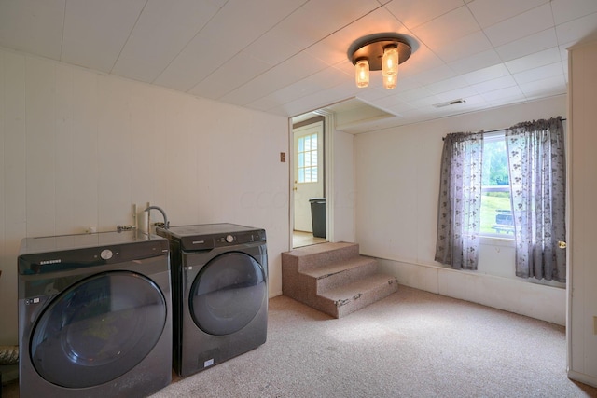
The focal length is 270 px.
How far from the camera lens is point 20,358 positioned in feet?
4.34

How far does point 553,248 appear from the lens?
272 centimetres

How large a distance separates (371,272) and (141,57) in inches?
137

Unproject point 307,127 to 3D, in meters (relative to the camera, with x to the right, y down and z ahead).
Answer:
(0.17, -1.37, 5.20)

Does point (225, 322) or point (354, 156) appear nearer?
point (225, 322)

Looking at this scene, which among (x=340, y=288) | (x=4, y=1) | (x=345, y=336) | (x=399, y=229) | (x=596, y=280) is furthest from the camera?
(x=399, y=229)

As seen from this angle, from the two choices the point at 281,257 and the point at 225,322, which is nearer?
the point at 225,322

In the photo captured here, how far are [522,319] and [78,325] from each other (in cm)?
376

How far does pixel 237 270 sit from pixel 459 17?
7.07 feet

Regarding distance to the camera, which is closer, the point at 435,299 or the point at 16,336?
the point at 16,336

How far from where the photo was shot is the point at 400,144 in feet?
13.0

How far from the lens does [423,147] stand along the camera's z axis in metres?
3.72

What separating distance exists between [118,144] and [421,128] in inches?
139

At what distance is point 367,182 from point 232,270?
2902mm

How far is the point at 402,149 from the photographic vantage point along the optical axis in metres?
3.93

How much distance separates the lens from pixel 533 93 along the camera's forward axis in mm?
2695

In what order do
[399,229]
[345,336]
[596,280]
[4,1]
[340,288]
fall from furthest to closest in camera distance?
[399,229] → [340,288] → [345,336] → [596,280] → [4,1]

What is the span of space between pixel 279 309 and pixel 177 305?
53.2 inches

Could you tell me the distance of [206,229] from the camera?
7.51 feet

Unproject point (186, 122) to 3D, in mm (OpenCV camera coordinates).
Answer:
(-1092, -743, 2656)

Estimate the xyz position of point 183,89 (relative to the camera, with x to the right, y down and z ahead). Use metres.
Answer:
(-1.08, -1.02, 2.56)

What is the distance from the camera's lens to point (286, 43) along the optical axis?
5.84 feet

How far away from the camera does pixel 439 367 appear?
2.01 meters
